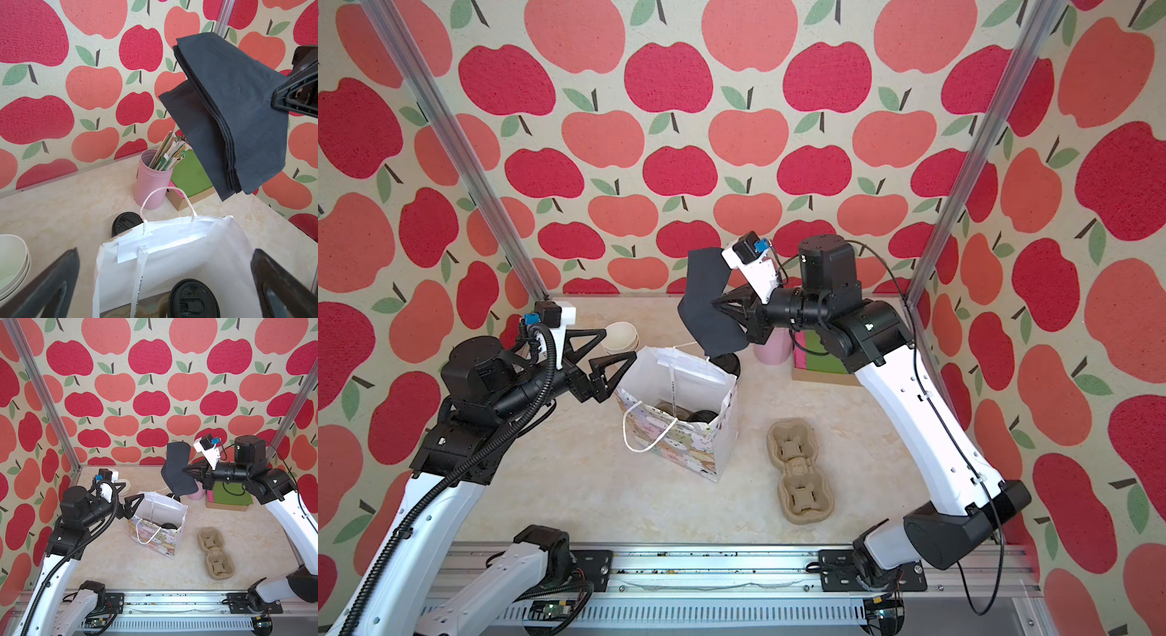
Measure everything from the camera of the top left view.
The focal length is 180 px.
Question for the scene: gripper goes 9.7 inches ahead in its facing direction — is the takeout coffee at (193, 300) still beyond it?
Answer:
No
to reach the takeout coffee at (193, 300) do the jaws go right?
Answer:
Yes
